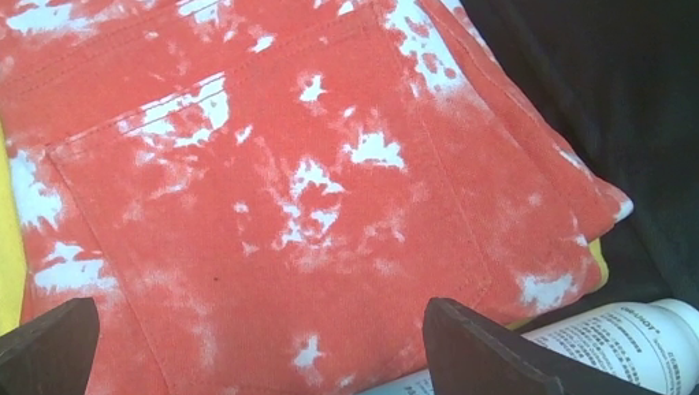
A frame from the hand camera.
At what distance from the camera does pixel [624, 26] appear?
258mm
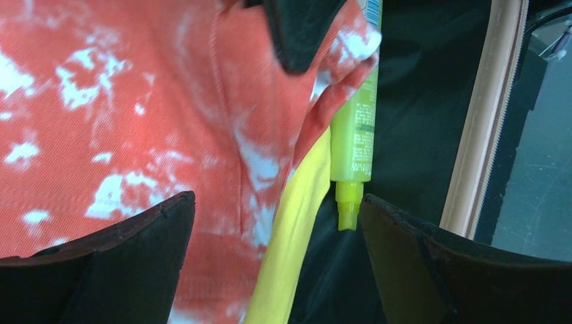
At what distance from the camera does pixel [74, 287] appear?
64mm
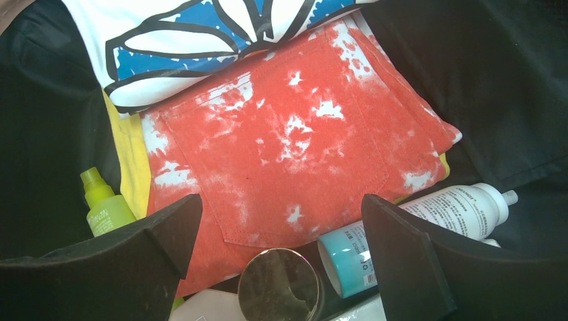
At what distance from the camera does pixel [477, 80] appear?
215mm
